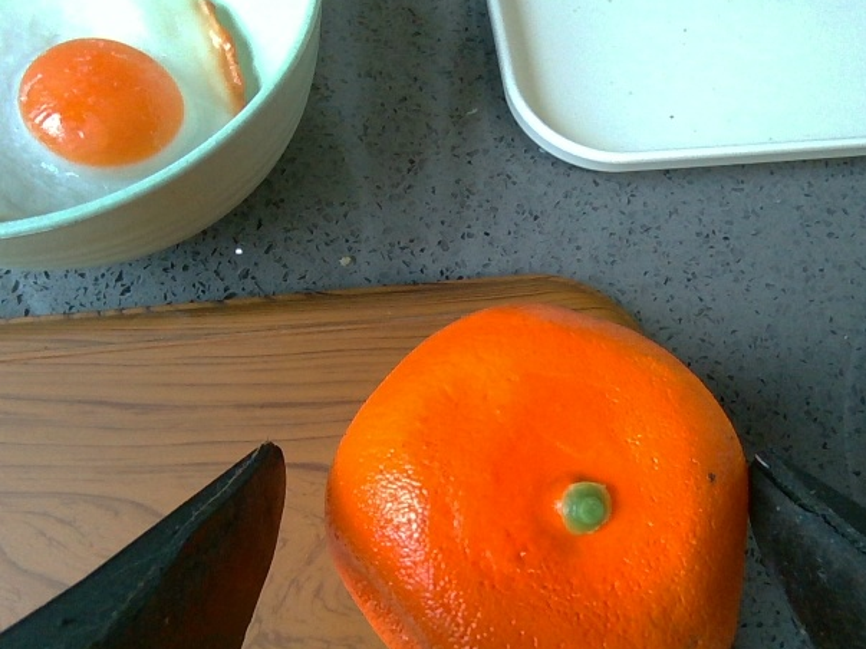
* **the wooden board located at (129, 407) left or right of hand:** left
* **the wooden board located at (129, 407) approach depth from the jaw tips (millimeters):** 35
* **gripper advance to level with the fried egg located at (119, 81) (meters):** 0.087
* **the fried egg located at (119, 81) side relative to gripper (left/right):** left
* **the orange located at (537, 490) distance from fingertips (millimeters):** 19
